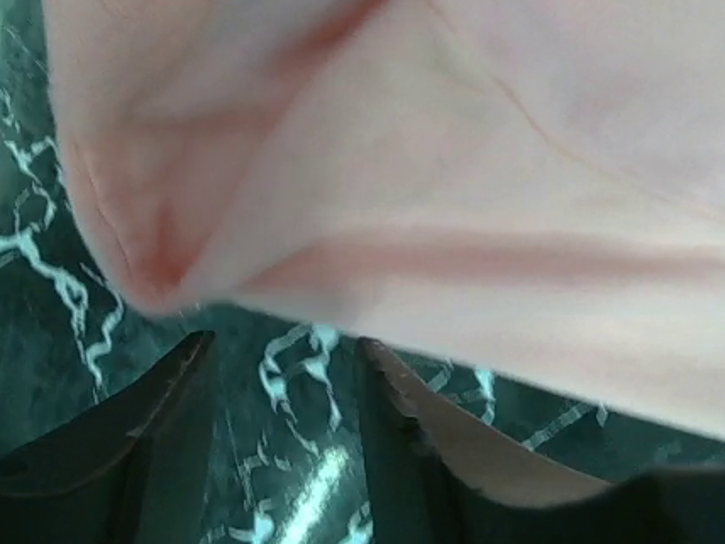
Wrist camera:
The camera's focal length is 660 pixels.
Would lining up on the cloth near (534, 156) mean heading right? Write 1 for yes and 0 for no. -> 1
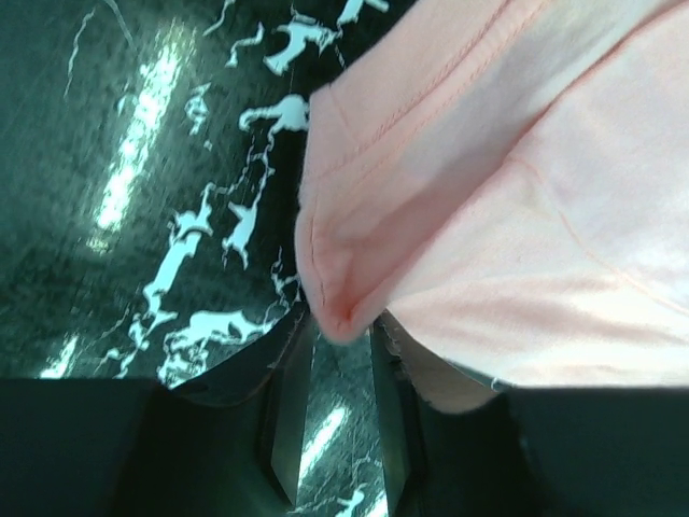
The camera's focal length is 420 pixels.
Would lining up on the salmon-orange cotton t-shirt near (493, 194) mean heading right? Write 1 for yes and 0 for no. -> 1
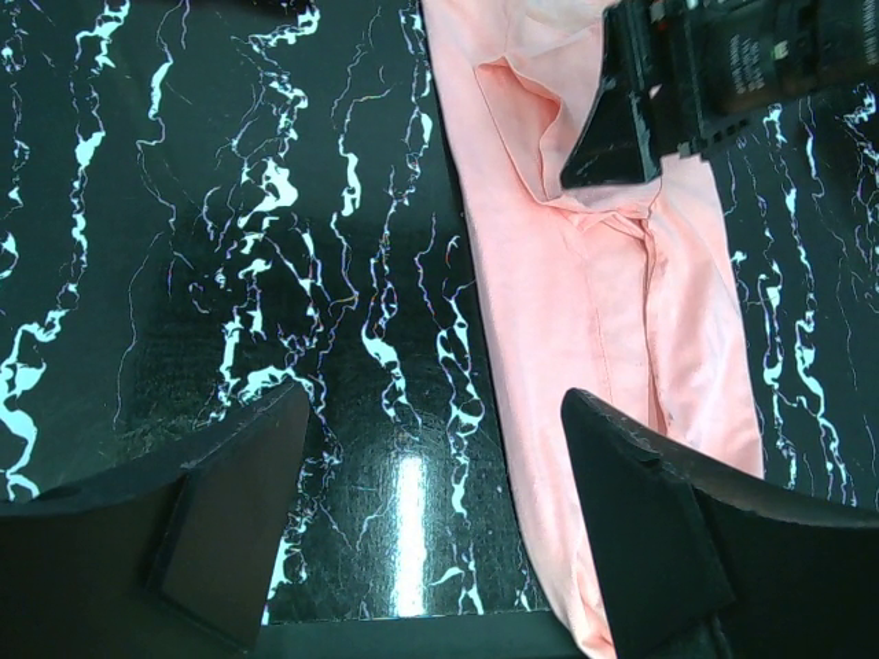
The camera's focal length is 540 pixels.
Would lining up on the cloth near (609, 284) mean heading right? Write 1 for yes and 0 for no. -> 1
